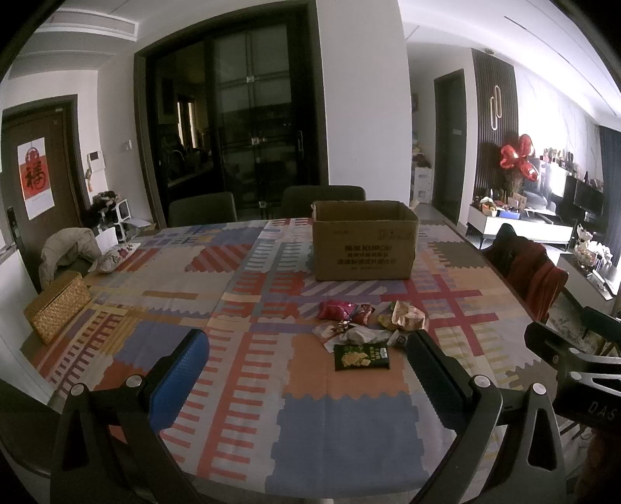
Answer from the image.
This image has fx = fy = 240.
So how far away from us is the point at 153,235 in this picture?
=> 96.9 cm
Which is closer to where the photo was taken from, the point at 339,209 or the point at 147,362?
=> the point at 147,362
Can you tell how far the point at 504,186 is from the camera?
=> 201.8 cm
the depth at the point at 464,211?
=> 247.5 cm
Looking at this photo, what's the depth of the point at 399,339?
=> 37.0 cm
